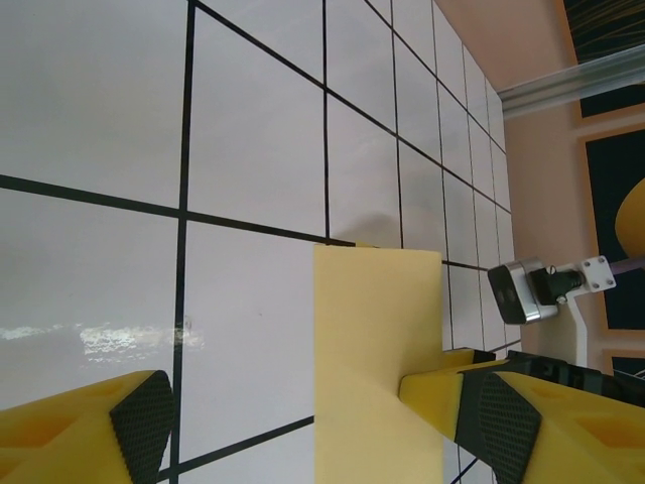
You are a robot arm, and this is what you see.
the yellow sheet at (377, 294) camera range:
25.1 centimeters
the yellow sheet lateral side vs the fingertips:
Right
